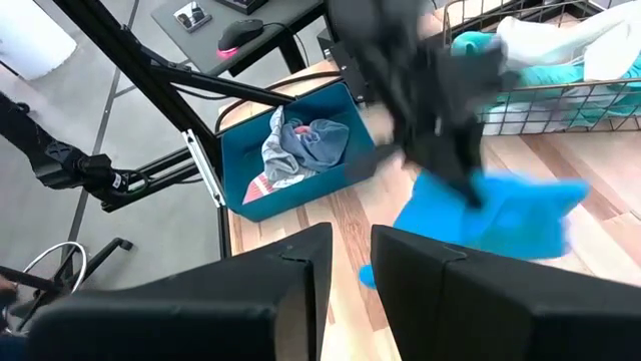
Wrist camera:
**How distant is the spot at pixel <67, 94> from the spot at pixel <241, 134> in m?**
~3.70 meters

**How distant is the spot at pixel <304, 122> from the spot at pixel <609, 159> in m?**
~0.48 meters

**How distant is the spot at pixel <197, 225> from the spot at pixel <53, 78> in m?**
~3.33 meters

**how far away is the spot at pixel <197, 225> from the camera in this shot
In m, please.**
~1.78 meters

